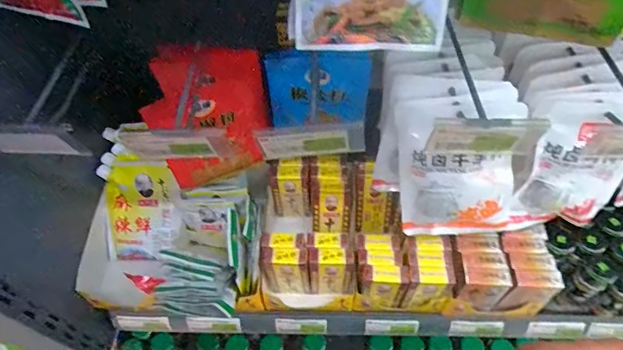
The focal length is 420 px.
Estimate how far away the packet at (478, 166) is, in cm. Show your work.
Opposite edges: (396, 125), (548, 125)
True size: about 16.8 cm
Apparent size = 548 - 396 = 152 px
Distance = focal length * true size / apparent size = 420 * 16.8 / 152 = 46.4 cm
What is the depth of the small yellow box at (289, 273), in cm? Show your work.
Opposite edges: (264, 270), (308, 270)
True size: about 6.4 cm
Apparent size = 308 - 264 = 44 px
Distance = focal length * true size / apparent size = 420 * 6.4 / 44 = 61.1 cm
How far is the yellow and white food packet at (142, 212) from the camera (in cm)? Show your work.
Opposite edges: (130, 153), (130, 259)
True size: about 16.6 cm
Apparent size = 259 - 153 = 106 px
Distance = focal length * true size / apparent size = 420 * 16.6 / 106 = 65.8 cm
